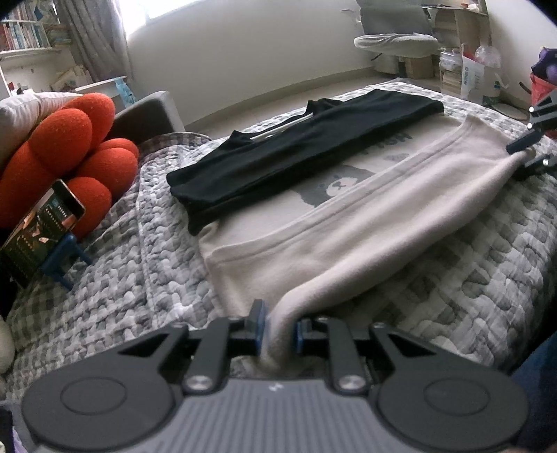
depth of the point at (60, 213):
28.5 cm
the black garment at (296, 156) z-depth:
28.2 cm
range offset the sweatshirt at (365, 223) behind the bed at (469, 278):
5.0 cm
line length the bed at (469, 278) to the sweatshirt at (365, 223):
9.3 cm
camera depth of the point at (464, 140):
24.2 cm
the point at (175, 54) z distance from camera:
151.8 cm
proximity winner the point at (64, 221) vs the point at (264, 103):
the point at (64, 221)
